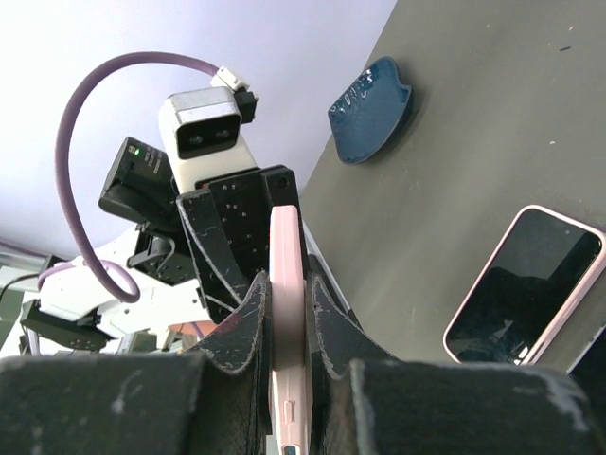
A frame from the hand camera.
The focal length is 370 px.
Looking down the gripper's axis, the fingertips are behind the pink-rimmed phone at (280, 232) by 14 mm.
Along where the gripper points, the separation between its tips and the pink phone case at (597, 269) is 63 mm.
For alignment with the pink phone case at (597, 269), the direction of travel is right.
